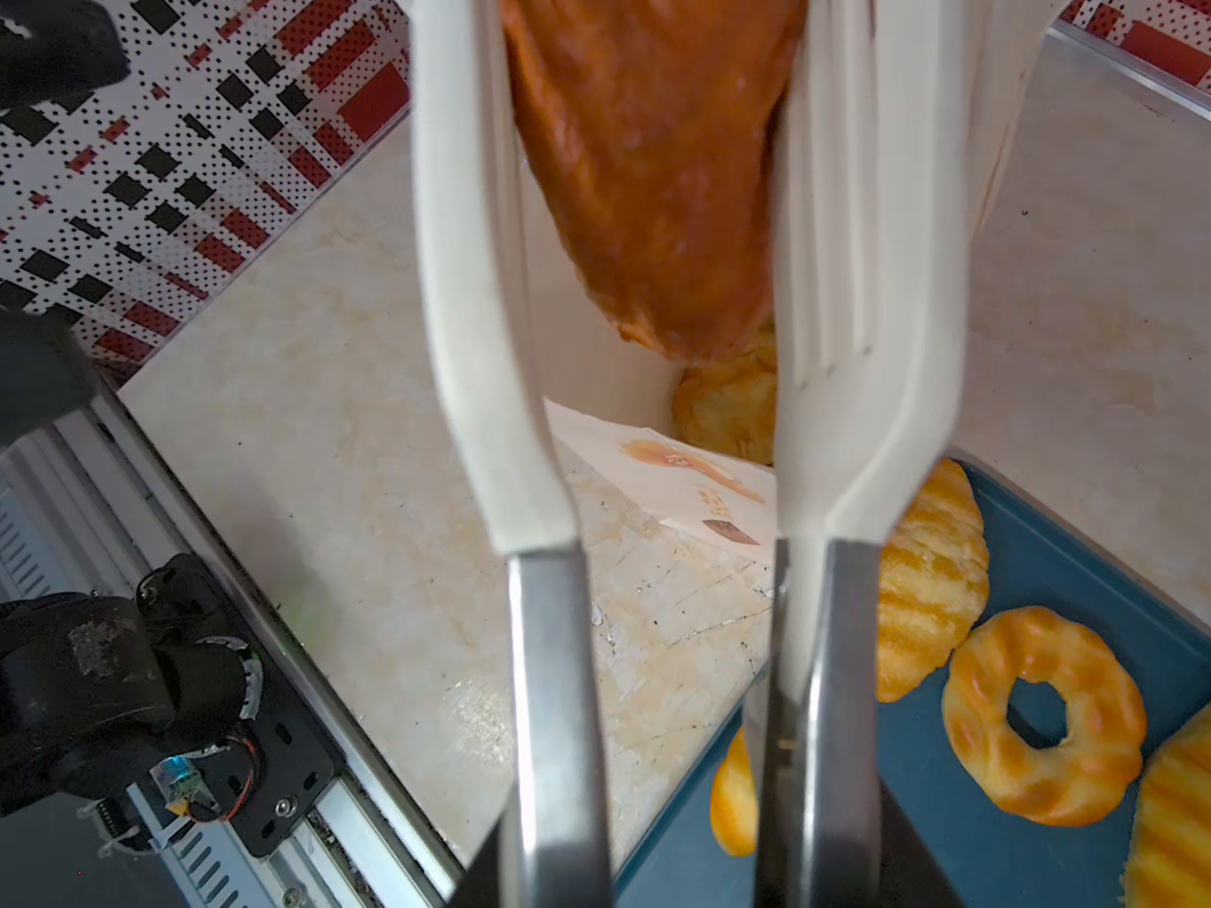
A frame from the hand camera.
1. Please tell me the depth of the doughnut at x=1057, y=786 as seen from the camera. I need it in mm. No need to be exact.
323 millimeters
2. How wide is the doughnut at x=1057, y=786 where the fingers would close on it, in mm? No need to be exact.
101 millimeters
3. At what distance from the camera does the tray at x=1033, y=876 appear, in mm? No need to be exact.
334 millimeters
